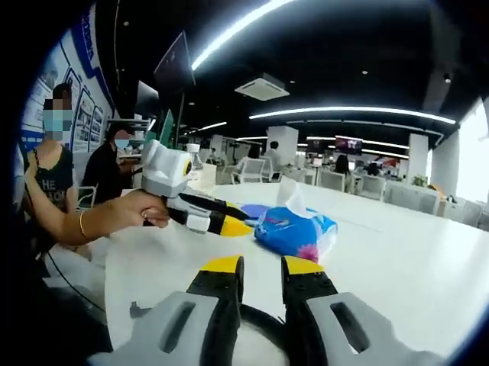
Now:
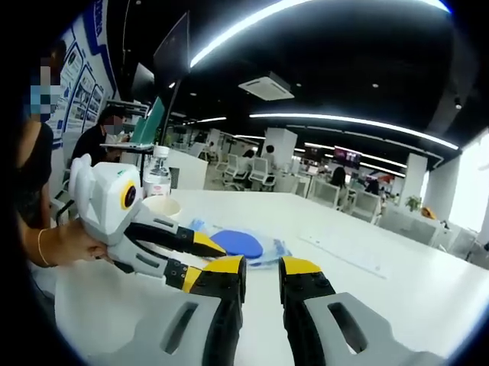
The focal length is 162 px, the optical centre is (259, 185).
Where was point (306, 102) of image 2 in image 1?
[301, 97]
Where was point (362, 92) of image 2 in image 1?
[355, 81]
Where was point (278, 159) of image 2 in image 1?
[283, 156]
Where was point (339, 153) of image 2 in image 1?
[341, 142]
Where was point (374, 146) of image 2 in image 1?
[374, 131]
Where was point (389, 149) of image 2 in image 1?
[389, 133]
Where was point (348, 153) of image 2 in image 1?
[349, 141]
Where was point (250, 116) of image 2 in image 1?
[249, 117]
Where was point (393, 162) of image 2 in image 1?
[395, 145]
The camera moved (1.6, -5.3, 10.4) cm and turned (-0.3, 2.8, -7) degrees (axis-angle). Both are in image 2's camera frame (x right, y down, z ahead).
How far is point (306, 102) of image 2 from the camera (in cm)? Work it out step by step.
In image 1: (301, 97)
Lens distortion: too large to triangulate
Depth ≈ 359.7 cm
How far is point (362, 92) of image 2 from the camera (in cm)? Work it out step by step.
In image 1: (355, 81)
Lens distortion: too large to triangulate
Depth ≈ 230.3 cm
